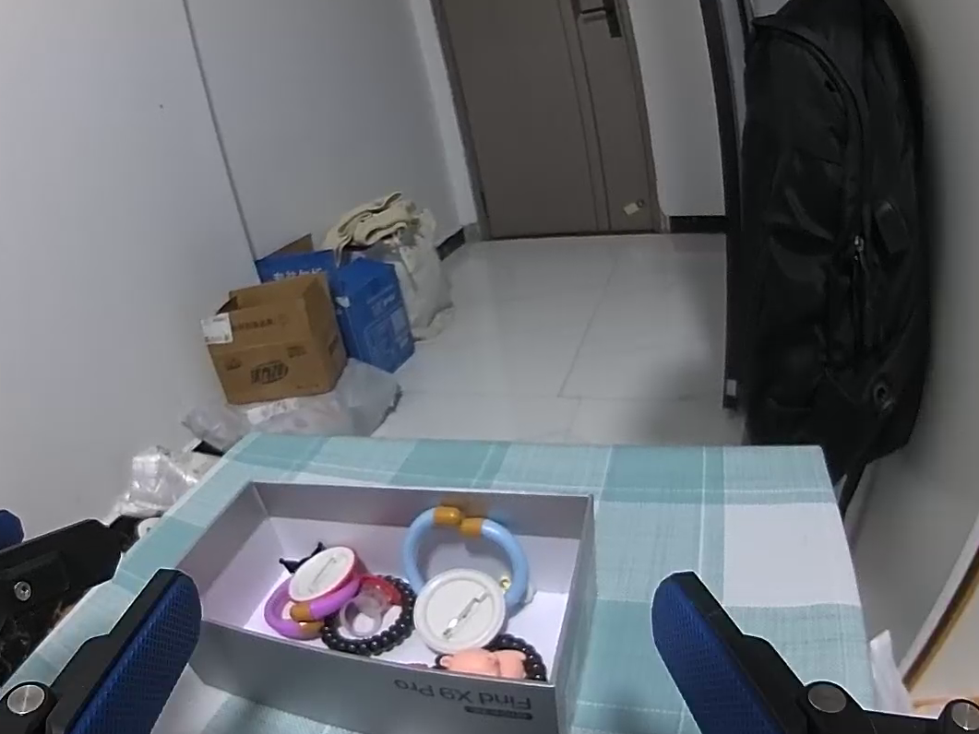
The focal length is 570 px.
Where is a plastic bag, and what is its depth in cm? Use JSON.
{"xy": [365, 395], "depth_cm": 125.8}
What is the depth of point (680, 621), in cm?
8.6
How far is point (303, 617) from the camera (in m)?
0.254
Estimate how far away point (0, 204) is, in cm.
75.7
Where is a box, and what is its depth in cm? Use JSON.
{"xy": [273, 341], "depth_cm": 116.0}
